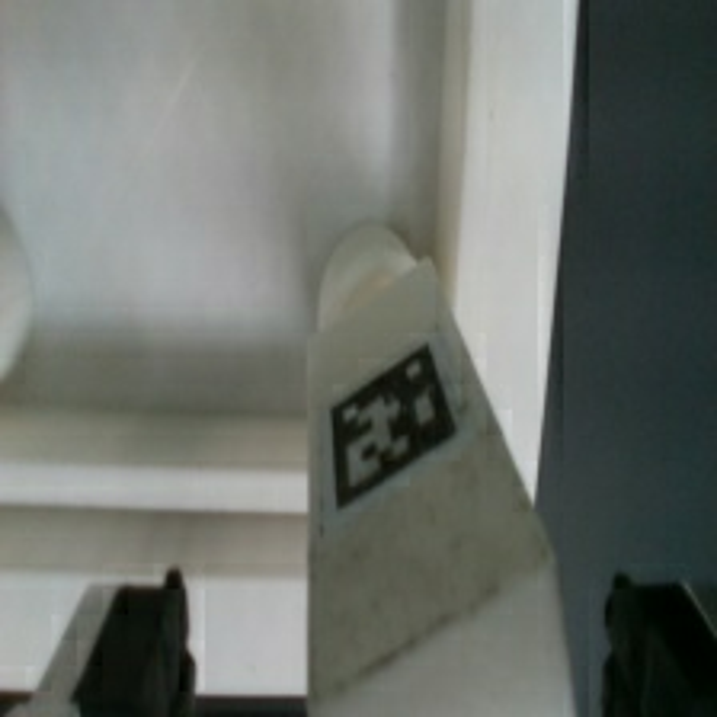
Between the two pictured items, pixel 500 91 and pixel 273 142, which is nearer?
pixel 500 91

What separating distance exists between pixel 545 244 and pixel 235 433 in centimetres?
9.2

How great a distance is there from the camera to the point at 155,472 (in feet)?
0.439

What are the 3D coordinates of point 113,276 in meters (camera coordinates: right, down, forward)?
(-0.072, -0.012, 0.147)

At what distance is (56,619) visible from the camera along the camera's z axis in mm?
131

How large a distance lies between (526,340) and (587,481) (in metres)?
0.060

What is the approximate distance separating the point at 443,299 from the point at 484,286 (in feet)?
0.092

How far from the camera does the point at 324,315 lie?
0.152m

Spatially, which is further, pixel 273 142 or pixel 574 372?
pixel 574 372

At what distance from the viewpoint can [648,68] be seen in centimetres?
15.8

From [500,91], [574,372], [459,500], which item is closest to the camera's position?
[459,500]

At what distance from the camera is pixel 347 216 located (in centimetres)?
15.2

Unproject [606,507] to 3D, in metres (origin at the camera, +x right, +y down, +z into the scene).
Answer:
(0.085, 0.031, 0.178)

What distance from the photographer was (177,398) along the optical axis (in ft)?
0.503

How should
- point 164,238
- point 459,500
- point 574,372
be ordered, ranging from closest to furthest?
1. point 459,500
2. point 164,238
3. point 574,372

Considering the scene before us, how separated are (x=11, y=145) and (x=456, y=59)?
0.404 ft

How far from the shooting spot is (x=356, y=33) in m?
0.146

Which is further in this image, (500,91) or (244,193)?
(244,193)

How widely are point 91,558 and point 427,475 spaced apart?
98mm

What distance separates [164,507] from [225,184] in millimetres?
54

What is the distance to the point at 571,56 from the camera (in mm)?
126

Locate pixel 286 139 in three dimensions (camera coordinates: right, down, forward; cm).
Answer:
(-2.3, -3.5, 14.8)

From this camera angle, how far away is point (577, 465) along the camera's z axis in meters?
0.174
